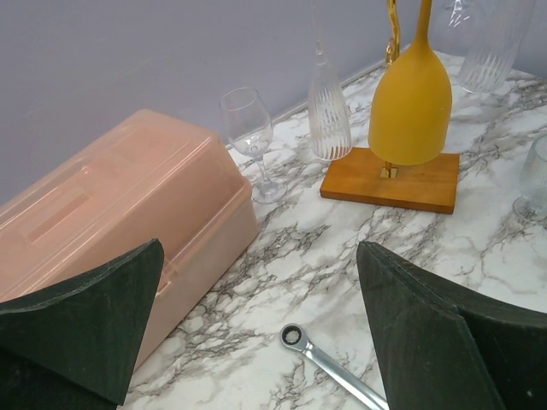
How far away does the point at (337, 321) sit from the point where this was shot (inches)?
About 17.4 inches

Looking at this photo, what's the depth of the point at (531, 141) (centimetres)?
About 56.6 centimetres

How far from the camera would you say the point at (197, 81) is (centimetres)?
About 66.2 centimetres

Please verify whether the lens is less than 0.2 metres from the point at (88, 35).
No

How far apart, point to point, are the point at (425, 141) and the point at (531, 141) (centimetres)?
About 37.1 centimetres

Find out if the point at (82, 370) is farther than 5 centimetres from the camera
Yes

